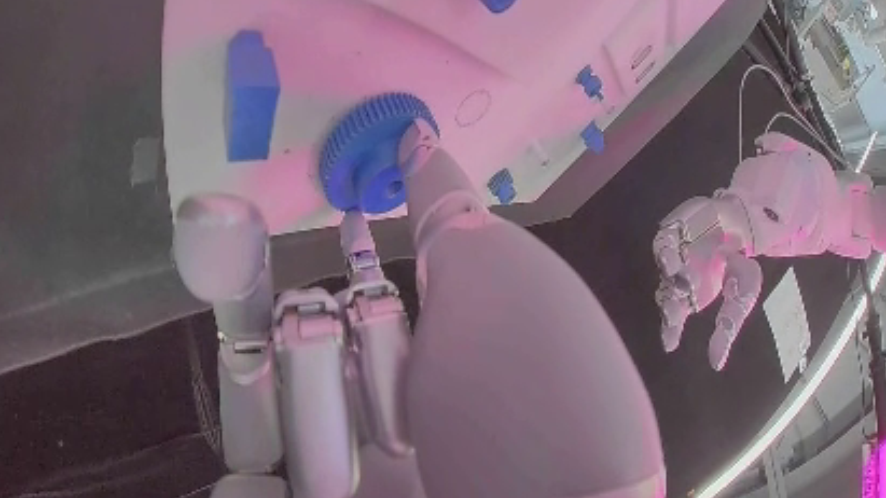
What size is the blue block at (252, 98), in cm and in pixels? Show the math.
Physical size ≈ 3.1 cm
Opposite edges: (252, 31), (252, 160)
Size in the image = 160 − 31 = 129 px
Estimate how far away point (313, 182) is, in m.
0.137
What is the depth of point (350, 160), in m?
0.119
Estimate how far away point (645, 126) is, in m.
0.441
